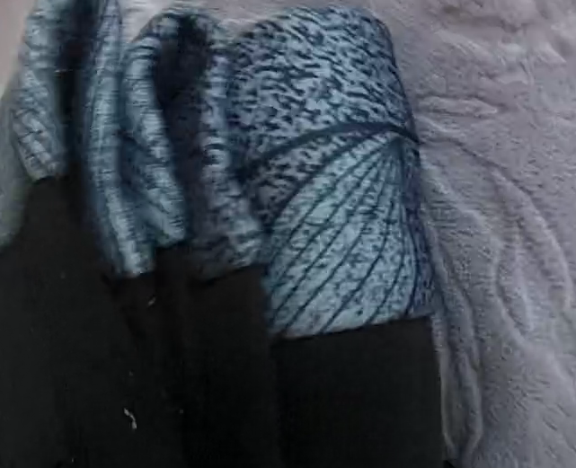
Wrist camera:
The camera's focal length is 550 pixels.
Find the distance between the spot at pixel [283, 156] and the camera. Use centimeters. roughly 9.7 cm
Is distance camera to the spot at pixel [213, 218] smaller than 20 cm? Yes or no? yes
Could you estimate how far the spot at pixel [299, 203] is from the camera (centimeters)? roughly 9.5 cm
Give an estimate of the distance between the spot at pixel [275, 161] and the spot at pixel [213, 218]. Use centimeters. roughly 1.5 cm
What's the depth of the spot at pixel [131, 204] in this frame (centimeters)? roughly 10.8 cm
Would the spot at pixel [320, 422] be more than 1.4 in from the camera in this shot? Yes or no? yes
